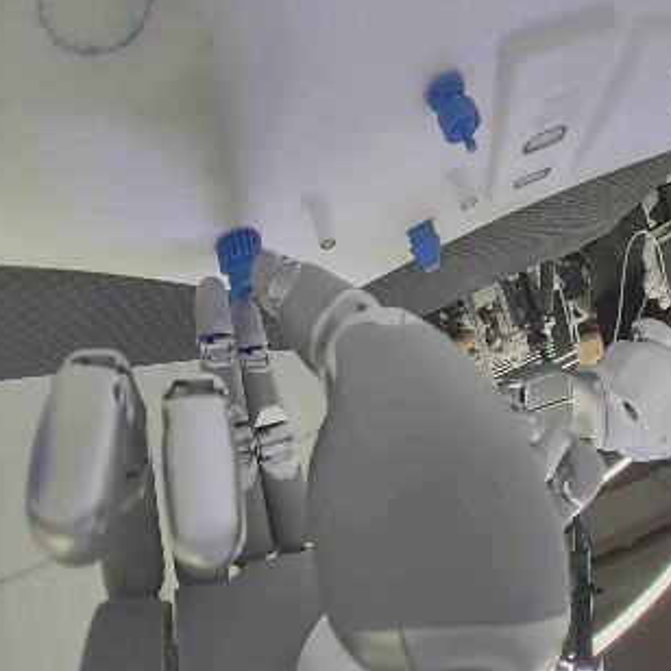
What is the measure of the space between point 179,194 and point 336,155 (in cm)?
6.0

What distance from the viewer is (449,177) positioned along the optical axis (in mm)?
146

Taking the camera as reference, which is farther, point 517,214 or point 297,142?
point 517,214

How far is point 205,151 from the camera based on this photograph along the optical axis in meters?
0.082

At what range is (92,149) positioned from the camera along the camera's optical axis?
0.195 ft

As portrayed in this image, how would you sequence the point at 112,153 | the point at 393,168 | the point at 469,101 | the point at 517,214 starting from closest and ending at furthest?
1. the point at 112,153
2. the point at 469,101
3. the point at 393,168
4. the point at 517,214

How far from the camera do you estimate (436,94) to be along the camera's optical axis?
8.8 centimetres

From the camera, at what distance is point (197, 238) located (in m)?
0.121

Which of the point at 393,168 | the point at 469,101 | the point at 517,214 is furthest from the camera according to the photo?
the point at 517,214

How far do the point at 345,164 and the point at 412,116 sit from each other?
0.031 m

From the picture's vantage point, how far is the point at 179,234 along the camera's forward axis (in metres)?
0.113

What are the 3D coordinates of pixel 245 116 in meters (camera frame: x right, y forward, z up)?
(-0.026, 0.077, 0.053)

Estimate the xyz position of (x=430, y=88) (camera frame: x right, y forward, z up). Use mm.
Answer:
(33, 88, 70)

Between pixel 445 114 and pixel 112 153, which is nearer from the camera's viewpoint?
pixel 112 153

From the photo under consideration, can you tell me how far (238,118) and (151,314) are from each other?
5.44 inches

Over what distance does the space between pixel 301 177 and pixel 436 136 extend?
0.059m

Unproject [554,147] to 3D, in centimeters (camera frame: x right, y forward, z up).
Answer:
(11.4, 12.0, 8.2)

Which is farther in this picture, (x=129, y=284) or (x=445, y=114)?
(x=129, y=284)

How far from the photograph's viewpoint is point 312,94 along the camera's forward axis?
7.9 cm

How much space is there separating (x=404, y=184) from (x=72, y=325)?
7.68 inches

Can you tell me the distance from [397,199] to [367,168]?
3.7cm

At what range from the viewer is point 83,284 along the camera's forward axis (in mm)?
112

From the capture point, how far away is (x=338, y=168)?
11.6cm
